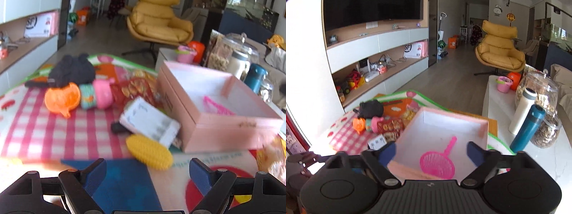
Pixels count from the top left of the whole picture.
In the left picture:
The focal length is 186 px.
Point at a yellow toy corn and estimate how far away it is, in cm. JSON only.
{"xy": [150, 151], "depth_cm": 22.3}
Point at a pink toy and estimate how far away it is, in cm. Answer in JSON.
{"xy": [102, 94], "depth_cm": 28.9}
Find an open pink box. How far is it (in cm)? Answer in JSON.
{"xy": [218, 124], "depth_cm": 24.1}
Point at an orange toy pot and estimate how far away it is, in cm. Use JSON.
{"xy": [63, 100], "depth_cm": 26.6}
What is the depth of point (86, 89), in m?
0.281
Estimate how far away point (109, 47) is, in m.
2.436
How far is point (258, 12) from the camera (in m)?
2.023
